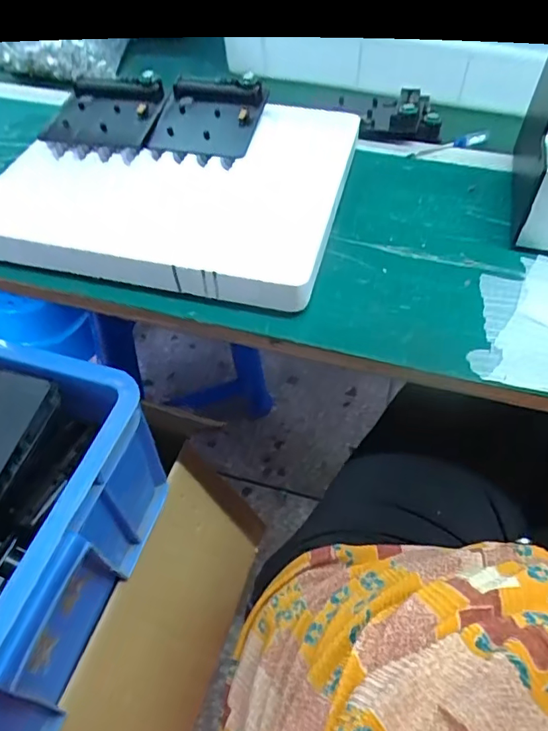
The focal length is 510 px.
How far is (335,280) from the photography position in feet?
1.488

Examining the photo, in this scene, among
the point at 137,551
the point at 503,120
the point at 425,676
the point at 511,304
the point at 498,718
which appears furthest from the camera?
the point at 503,120

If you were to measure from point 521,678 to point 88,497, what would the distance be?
327mm

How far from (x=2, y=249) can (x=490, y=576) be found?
17.50 inches

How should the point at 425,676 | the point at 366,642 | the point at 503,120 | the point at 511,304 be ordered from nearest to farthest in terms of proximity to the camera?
the point at 425,676 < the point at 366,642 < the point at 511,304 < the point at 503,120

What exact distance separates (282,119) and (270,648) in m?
0.521

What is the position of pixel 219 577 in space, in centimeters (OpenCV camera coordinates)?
(-6.8, 26.4, 64.1)

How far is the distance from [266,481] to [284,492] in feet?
0.176

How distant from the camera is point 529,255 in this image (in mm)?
476

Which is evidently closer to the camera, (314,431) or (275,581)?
(275,581)

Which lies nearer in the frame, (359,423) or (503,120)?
(503,120)

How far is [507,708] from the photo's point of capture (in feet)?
0.531

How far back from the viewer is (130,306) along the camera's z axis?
0.440 metres

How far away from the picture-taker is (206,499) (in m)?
0.630

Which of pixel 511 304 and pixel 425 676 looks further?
pixel 511 304

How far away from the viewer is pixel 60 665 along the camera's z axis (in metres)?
0.448

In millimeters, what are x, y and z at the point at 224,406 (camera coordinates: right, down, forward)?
(-122, 101, 1254)

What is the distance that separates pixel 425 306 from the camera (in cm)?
43.9

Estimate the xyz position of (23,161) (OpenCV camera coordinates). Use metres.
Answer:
(-0.265, -0.215, 0.543)

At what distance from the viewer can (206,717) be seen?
0.855 meters

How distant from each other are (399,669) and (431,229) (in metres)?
0.403

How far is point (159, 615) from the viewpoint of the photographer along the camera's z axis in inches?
22.64

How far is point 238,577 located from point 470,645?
0.498 meters
